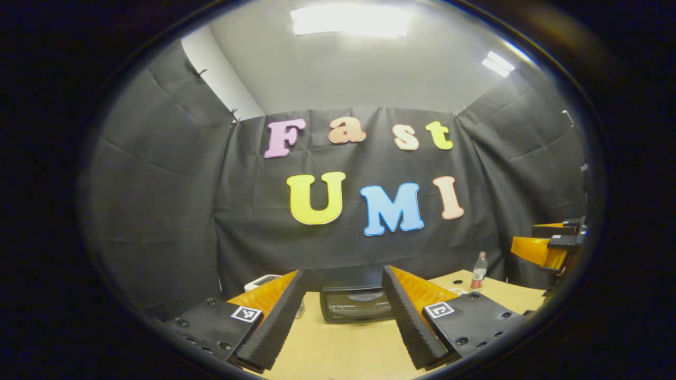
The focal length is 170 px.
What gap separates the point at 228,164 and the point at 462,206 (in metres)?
1.667

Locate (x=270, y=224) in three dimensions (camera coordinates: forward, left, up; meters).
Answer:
(0.929, 0.402, -0.207)

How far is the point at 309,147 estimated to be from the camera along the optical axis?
1.132 m

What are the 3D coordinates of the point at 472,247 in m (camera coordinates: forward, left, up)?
(0.798, -0.890, -0.406)

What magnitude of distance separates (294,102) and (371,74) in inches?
52.95

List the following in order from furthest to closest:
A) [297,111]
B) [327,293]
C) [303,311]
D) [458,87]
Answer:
[458,87] → [297,111] → [303,311] → [327,293]

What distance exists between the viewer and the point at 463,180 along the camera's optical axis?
38.60 inches

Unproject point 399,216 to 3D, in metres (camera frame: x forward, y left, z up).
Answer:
(0.938, -0.362, -0.153)

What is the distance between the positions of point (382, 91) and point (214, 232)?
285.0 cm

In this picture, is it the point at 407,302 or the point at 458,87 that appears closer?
the point at 407,302

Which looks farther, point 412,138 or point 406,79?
point 406,79

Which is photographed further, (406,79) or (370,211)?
(406,79)

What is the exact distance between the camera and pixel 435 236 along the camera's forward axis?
872mm

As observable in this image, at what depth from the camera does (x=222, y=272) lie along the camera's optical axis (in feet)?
2.601

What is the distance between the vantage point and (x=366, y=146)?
111.7 centimetres

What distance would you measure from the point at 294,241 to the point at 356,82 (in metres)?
2.513

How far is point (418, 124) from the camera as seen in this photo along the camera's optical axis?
46.91 inches

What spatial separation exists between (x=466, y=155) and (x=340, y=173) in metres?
1.046

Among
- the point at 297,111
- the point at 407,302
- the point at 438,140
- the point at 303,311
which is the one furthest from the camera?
the point at 297,111

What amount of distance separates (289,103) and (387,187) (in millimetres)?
2450

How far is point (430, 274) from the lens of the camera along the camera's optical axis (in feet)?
2.594

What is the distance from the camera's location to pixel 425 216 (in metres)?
0.926

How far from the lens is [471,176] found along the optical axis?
979 millimetres
